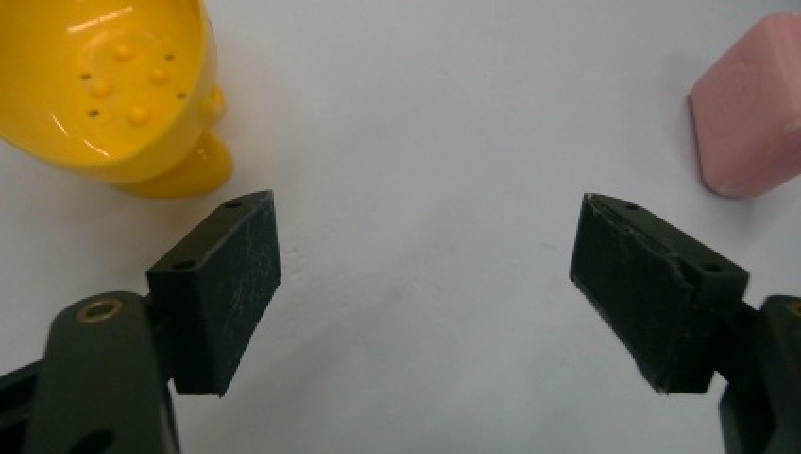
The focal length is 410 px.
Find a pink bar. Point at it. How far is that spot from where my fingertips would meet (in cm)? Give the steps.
Where the fingertips would meet: at (418, 209), depth ≈ 10.8 cm
Pink bar: at (747, 91), depth ≈ 19.0 cm
Forward = object depth − fingertip depth = 19.0 − 10.8 = 8.2 cm
Right of the fingertips ≈ 15.7 cm
Down from the fingertips ≈ -5.9 cm
Distance = √(forward² + right² + down²) = √(8.2² + 15.7² + (-5.9)²) = 18.7 cm
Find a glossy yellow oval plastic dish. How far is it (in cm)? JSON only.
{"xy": [112, 101], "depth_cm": 15.7}
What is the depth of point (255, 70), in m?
0.203
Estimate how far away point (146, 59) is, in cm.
16.8
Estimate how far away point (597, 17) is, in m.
0.263
